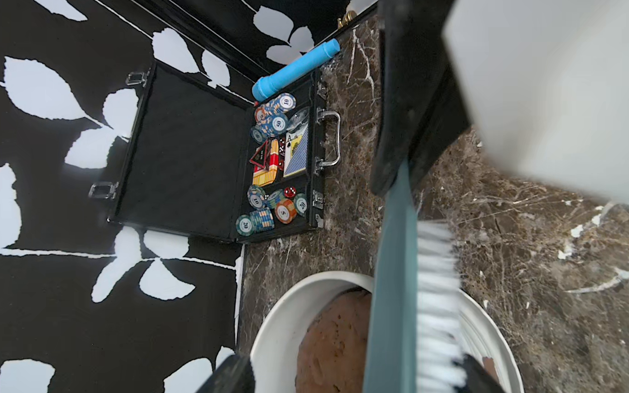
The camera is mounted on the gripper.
0.44 m: is the spot at 503,384 farther than that from the camera?
A. No
B. Yes
Answer: A
Is distance camera to the spot at 89,330 smaller than 0.21 m?
A. No
B. Yes
Answer: A
What distance separates the spot at 503,384 from the spot at 79,280?
A. 0.561 m
B. 1.075 m
Answer: A
What distance separates the spot at 163,349 from the camera?
A. 0.552 m
B. 0.999 m
Answer: A
What depth would a depth sensor at the camera report for the spot at 299,186?
A. 0.572 m
B. 0.314 m
Answer: A
Compute the depth of the spot at 104,6 in camera coordinates.
A. 0.615 m
B. 1.210 m
Answer: A
